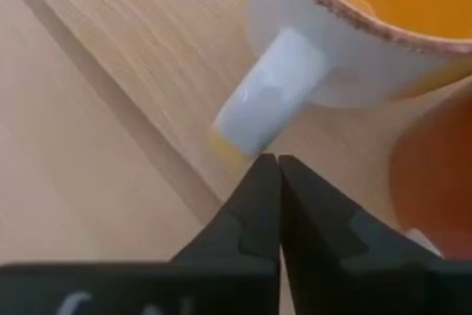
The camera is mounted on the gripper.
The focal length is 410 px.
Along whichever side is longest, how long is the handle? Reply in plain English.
I'd say 3.5 centimetres.
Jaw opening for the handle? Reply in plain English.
The handle: about 1.6 centimetres.
